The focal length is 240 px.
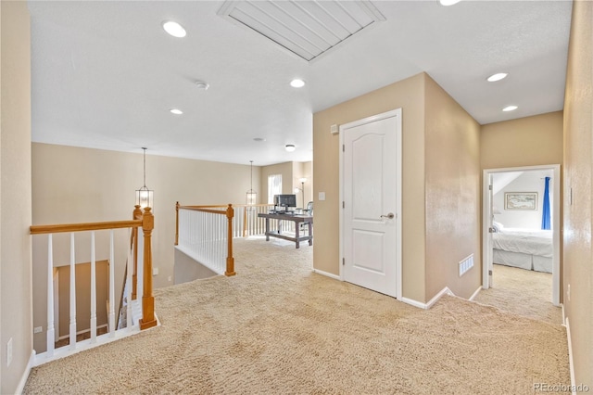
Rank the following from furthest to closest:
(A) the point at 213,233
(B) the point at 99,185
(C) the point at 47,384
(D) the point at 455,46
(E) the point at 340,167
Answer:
1. (B) the point at 99,185
2. (A) the point at 213,233
3. (E) the point at 340,167
4. (D) the point at 455,46
5. (C) the point at 47,384

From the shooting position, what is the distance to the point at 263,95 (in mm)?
2955

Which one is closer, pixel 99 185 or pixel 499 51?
pixel 499 51

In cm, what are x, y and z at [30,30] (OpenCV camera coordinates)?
(-183, -115, 166)

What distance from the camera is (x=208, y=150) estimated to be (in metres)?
6.23

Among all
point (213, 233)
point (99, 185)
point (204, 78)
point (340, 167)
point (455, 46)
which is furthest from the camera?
point (99, 185)

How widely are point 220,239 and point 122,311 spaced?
5.29 feet

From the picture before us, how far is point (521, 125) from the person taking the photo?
3.70m

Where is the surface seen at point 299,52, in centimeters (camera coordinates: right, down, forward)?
(3, -126, 210)

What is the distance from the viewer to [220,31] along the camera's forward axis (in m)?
1.82

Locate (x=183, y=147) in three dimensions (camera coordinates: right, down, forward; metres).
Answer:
(-2.74, -1.21, 5.89)

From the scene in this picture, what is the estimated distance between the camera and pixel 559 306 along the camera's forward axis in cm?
342

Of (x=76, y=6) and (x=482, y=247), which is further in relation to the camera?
(x=482, y=247)

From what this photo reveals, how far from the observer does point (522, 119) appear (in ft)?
12.1

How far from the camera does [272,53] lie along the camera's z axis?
6.91 feet

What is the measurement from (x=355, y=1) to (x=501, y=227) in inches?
259

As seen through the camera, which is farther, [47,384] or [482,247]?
[482,247]

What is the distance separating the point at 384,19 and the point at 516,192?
799 cm

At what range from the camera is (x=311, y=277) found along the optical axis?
10.9 feet

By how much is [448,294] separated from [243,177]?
7.23 meters

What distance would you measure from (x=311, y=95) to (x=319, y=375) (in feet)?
9.17

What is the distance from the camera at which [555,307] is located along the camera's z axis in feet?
11.2

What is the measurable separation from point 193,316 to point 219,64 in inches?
92.9
